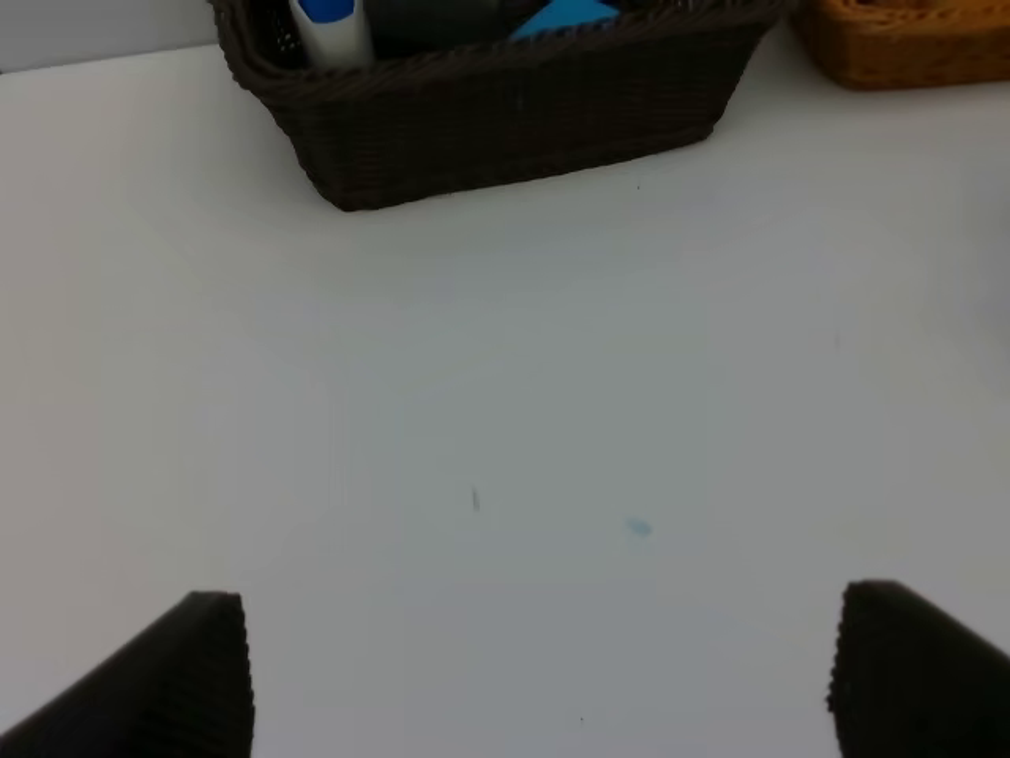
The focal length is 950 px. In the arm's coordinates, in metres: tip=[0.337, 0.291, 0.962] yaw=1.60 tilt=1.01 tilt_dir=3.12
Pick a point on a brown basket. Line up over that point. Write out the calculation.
Brown basket: at (390, 133)
Spot straight below the gripper: below the image
Error right in the image ≈ -0.047 m
Error up in the image ≈ 0.324 m
Image right, in the arm's axes = (cos(yaw), sin(yaw)) = (cos(1.60), sin(1.60)) = (-0.029, 1.000)
Image up, in the arm's axes = (-sin(yaw), cos(yaw)) = (-1.000, -0.029)
Move = error right · image right + error up · image up = -0.047 · (-0.029, 1.000) + 0.324 · (-1.000, -0.029) = (-0.323, -0.056) m
New position = tip + move = (0.337, 0.291) + (-0.323, -0.056) = (0.014, 0.235) m
Distance to move = √((-0.323)² + (-0.056)²) = 0.328 m
Already lined up (within 0.02 m)? 0.328 ≥ 0.02, so no
